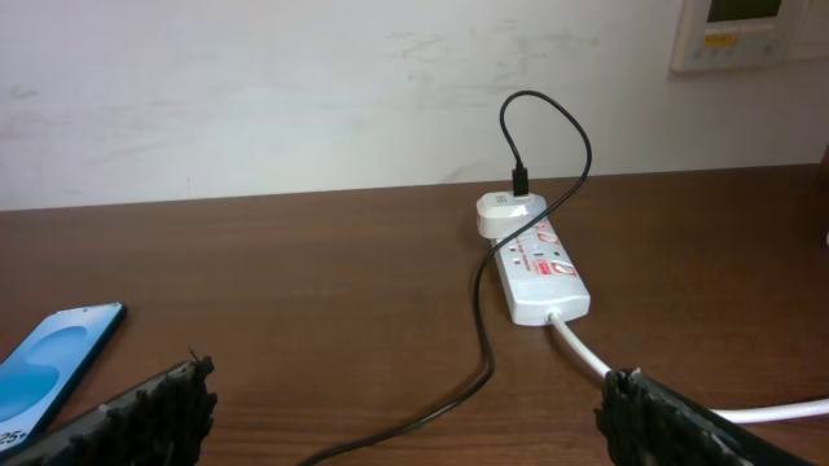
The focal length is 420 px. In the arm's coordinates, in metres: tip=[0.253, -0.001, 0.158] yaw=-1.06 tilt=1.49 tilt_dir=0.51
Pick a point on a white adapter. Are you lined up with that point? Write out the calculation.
White adapter: pixel (545, 290)
Where the gripper would land if it went straight down: below the picture
Error right in the picture: about 0.100 m
Error up in the picture: about 0.218 m
Picture right, in the arm's axes = (cos(yaw), sin(yaw)) = (cos(-1.06), sin(-1.06)) = (0.489, -0.872)
Picture up, in the arm's axes = (-sin(yaw), cos(yaw)) = (0.872, 0.489)
Move = error right * picture right + error up * picture up = 0.100 * (0.489, -0.872) + 0.218 * (0.872, 0.489) = (0.239, 0.019) m
Goal = tip + move = (0.253, -0.001) + (0.239, 0.019) = (0.492, 0.018) m
Length of the move = sqrt(0.239^2 + 0.019^2) = 0.240 m
Lined up (within 0.02 m)? 0.240 >= 0.02, so no
